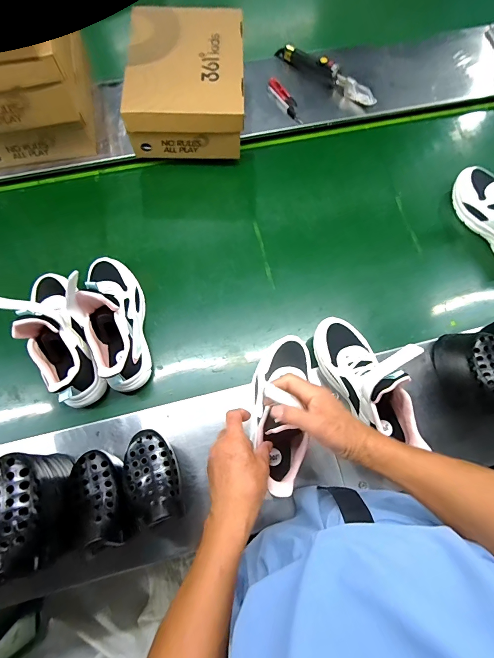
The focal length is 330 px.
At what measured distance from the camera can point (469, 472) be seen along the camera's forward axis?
0.33m

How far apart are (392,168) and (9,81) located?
30.75 inches

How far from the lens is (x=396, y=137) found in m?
0.82

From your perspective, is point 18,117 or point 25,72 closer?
point 25,72

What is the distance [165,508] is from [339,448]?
0.23 metres

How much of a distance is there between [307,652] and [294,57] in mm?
1077

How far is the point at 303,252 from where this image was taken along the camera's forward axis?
28.53 inches

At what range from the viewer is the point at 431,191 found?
77.7 cm

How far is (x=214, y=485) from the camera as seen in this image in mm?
397

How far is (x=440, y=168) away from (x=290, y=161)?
36.2cm

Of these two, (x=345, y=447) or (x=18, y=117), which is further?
(x=18, y=117)

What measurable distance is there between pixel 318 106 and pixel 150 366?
0.79m

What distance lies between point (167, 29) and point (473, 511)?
37.76 inches

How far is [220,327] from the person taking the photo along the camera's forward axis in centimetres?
65.7

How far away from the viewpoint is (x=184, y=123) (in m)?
0.66

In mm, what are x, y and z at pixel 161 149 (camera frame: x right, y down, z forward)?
(-186, -391, 711)

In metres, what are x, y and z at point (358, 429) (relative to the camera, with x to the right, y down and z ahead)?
(0.135, 0.122, 0.396)

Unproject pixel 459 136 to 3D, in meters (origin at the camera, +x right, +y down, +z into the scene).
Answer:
(0.528, -0.479, 0.818)

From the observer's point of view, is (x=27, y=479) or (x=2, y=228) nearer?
(x=27, y=479)

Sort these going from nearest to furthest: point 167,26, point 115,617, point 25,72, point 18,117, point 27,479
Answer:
1. point 27,479
2. point 25,72
3. point 18,117
4. point 167,26
5. point 115,617

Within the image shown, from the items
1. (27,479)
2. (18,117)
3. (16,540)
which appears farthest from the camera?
(18,117)

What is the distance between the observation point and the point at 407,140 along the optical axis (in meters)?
0.81

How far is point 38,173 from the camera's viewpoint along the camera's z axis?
75.7 cm
